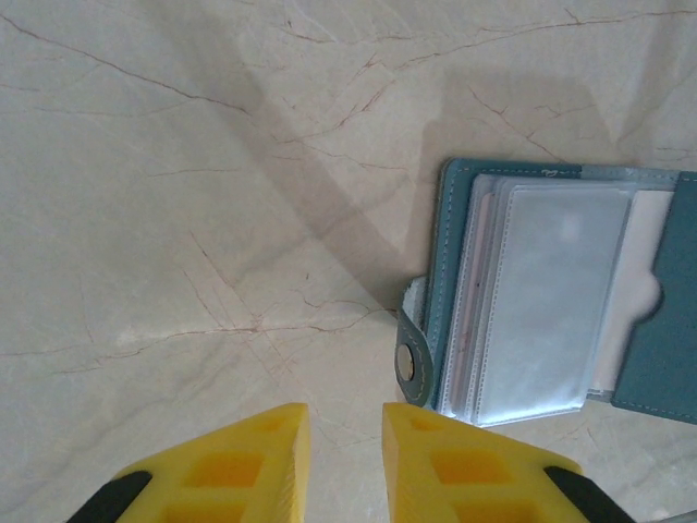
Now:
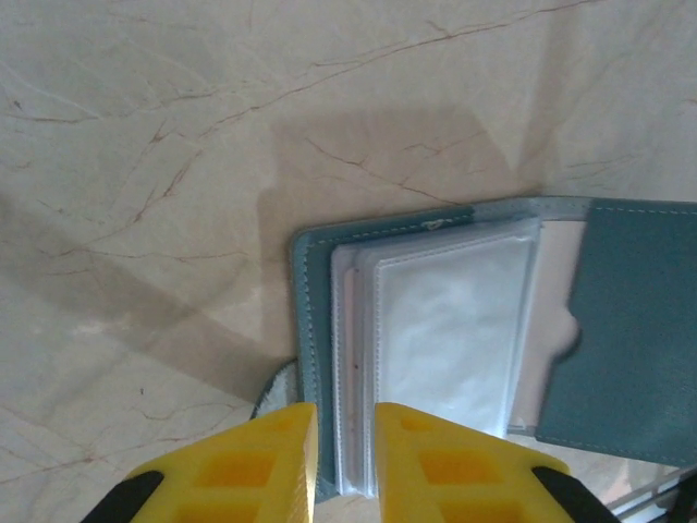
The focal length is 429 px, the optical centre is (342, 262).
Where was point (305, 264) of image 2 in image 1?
[452, 185]
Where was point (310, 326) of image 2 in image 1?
[446, 242]
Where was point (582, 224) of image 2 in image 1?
[669, 194]
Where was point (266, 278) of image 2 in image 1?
[418, 195]
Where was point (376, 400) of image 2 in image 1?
[490, 318]
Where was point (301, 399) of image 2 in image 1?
[426, 311]
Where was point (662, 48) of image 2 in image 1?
out of view
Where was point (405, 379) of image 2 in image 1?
[516, 305]
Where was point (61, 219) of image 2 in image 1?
[292, 114]
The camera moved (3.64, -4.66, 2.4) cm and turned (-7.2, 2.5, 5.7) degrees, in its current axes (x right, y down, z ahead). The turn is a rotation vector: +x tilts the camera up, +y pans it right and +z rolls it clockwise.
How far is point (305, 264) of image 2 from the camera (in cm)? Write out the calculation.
Match in image 1: (452, 185)
Lens distortion: small
Corrected for the turn = (452, 185) rotated by (7.2, -2.5, -5.7) degrees = (424, 119)
Parallax in y = 119 - 264 = -145 px
Pixels from centre = 119 - 262 = -143 px
Depth = (focal length * move down - pixels from centre * move ahead) / parallax = (429 * (-4.66) - (-143) * 2.4) / (-145) = (-1999.14 - (-343.2)) / (-145) = -1655.94 / (-145) = 11.4 cm
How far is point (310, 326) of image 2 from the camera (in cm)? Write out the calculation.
Match in image 1: (446, 242)
Lens distortion: small
Corrected for the turn = (446, 242) rotated by (7.2, -2.5, -5.7) degrees = (423, 178)
Parallax in y = 178 - 326 = -148 px
Pixels from centre = 178 - 262 = -84 px
Depth = (focal length * move down - pixels from centre * move ahead) / parallax = (429 * (-4.66) - (-84) * 2.4) / (-148) = (-1999.14 - (-201.6)) / (-148) = -1797.54 / (-148) = 12.1 cm
